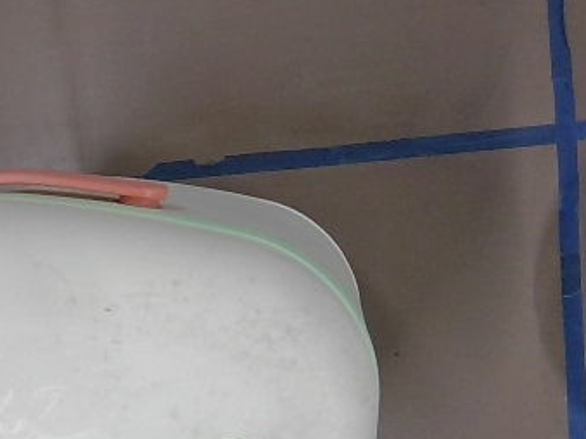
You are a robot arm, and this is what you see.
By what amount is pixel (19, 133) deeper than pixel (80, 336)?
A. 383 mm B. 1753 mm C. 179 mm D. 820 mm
C
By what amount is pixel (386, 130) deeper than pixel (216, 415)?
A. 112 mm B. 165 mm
B
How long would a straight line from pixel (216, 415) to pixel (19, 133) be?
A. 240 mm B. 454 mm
A
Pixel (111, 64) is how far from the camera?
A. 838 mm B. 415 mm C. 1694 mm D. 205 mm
B
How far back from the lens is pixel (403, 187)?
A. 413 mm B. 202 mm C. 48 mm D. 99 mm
A
